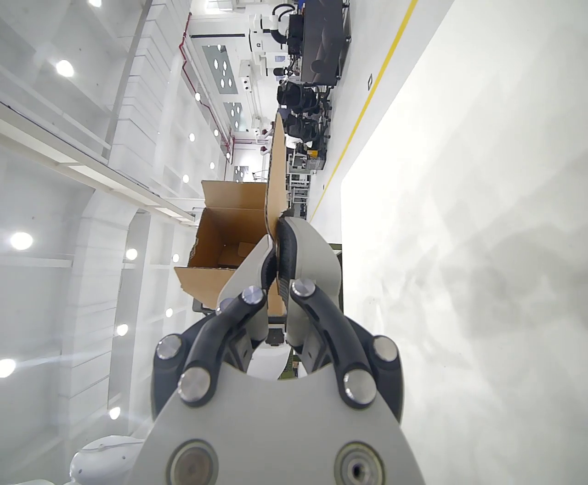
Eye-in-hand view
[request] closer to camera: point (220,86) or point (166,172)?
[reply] Point (166,172)
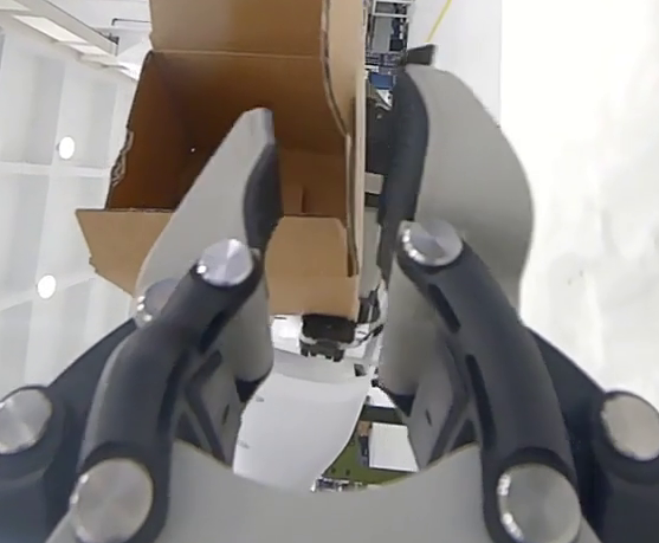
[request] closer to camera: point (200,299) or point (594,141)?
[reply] Point (200,299)
